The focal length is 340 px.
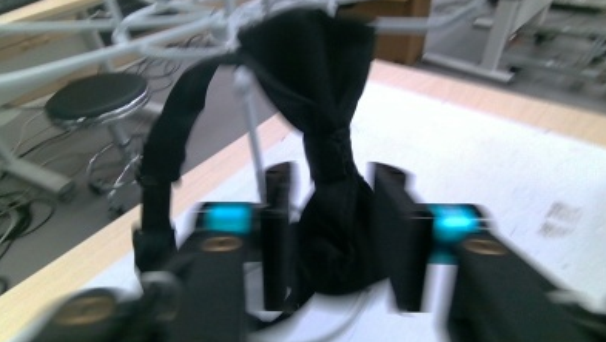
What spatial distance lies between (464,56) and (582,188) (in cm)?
208.0

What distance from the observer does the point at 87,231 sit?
1.19m

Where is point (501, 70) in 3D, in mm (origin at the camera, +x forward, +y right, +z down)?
(1874, 1109, -563)

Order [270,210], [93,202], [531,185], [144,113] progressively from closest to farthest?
[270,210], [531,185], [93,202], [144,113]

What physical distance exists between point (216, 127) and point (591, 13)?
288.1 centimetres

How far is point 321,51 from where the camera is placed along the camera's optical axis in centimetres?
10.3

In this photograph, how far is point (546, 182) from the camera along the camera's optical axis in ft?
1.12

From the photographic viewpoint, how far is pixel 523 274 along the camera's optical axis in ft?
0.20

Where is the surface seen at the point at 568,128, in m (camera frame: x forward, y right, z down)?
(0.439, 0.347, -0.055)

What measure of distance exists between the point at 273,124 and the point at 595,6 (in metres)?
3.21

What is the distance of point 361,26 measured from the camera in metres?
0.10

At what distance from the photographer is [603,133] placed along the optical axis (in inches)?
16.81

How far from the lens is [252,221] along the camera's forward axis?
8.2 cm

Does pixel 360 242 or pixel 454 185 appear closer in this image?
pixel 360 242

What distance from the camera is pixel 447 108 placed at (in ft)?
1.51

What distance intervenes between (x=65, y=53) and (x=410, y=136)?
1.65 meters

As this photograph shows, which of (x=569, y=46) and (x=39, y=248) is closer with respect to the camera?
(x=39, y=248)
